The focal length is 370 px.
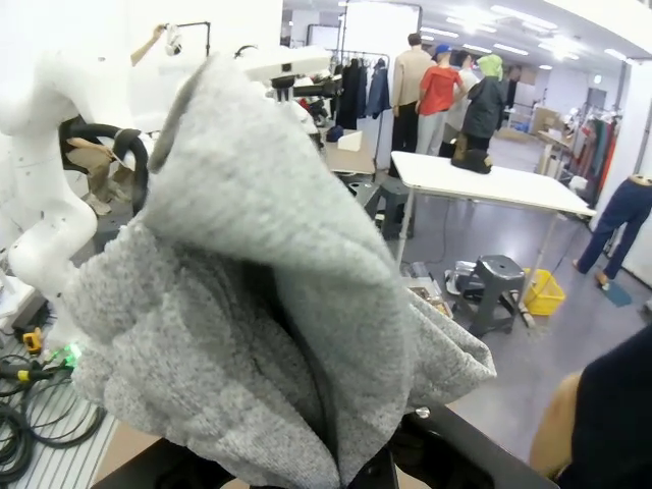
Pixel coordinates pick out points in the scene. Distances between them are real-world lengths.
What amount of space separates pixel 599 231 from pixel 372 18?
3.386 metres

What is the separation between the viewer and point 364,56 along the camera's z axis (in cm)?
374.5

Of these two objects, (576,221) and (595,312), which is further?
(576,221)

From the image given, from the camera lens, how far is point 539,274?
7.840 feet

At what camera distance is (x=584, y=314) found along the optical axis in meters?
2.277

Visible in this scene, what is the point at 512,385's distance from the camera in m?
1.748

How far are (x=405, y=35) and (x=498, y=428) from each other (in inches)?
161.31

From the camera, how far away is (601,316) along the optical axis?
2254mm

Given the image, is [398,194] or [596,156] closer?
[398,194]

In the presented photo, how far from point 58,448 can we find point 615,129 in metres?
5.348

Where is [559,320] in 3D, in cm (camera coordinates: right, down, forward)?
(165.0, 46.5, 222.2)

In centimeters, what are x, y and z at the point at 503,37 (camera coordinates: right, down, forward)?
(286.5, -352.7, 475.0)

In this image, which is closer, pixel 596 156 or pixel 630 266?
pixel 630 266

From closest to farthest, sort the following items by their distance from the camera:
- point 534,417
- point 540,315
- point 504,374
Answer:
point 534,417 < point 504,374 < point 540,315

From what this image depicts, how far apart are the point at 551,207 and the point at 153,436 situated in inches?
77.13

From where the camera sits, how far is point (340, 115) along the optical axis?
386.1cm

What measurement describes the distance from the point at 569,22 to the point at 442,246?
13.732 ft

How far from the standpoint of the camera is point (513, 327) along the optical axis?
216.7 centimetres

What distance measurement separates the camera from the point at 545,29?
4.361 metres

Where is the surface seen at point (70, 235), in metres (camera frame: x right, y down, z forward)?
(-0.547, -0.040, 0.653)

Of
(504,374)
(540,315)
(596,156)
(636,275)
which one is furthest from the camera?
(596,156)

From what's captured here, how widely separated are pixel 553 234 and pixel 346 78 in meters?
2.838

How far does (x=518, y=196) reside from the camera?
5.640 feet
